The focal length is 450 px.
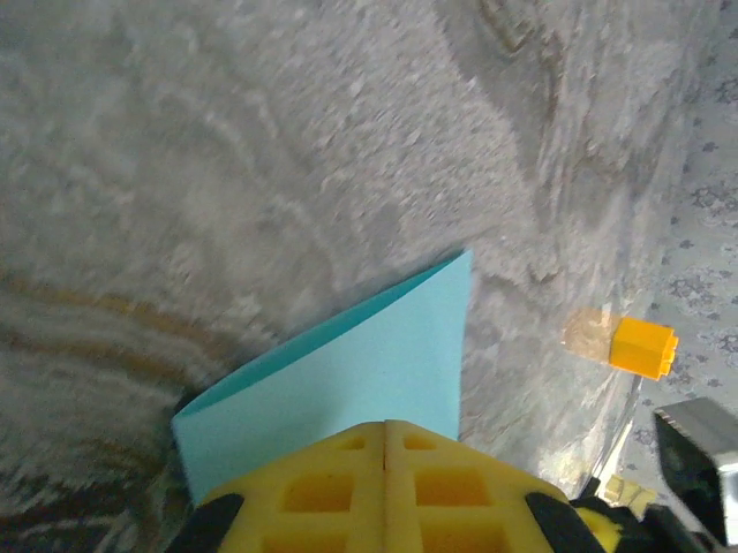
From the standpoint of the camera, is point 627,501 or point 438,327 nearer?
point 438,327

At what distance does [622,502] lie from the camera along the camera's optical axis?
20.69 inches

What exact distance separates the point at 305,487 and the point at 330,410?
35 mm

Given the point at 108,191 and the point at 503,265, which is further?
the point at 503,265

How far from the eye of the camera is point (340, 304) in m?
0.10

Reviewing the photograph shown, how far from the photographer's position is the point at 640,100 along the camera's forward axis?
269 mm

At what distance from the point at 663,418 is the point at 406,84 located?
18.1 centimetres

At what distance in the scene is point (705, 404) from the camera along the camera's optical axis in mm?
190

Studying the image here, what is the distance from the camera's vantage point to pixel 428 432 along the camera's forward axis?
0.271 ft

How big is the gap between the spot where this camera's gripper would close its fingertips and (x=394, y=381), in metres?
0.03

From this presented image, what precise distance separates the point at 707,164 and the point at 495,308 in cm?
50.7

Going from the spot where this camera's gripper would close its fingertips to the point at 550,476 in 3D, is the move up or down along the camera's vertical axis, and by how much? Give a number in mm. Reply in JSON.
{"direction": "down", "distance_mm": 106}

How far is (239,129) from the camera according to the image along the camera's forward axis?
0.242ft

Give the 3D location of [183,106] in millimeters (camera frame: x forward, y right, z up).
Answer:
(66, -28, 25)

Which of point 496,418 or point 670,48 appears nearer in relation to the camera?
point 496,418

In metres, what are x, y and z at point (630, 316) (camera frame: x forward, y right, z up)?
(0.420, 0.239, -0.037)

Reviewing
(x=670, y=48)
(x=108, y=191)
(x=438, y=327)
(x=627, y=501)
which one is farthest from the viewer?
(x=627, y=501)

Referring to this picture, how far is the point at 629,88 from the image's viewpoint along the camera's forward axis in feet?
0.80

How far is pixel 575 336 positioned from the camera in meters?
0.28

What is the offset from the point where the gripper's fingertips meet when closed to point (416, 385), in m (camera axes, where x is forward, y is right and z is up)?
(0.042, 0.011, 0.003)

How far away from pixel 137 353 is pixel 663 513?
25.0 cm

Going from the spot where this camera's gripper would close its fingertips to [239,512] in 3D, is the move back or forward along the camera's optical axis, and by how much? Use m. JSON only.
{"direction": "back", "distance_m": 0.033}

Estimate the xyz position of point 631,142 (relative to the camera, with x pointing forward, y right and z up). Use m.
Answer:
(0.275, 0.157, 0.083)

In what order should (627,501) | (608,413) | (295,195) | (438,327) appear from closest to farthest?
1. (295,195)
2. (438,327)
3. (608,413)
4. (627,501)

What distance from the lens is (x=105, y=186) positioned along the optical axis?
0.06m

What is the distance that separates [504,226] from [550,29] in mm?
69

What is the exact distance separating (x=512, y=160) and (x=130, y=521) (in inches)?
5.63
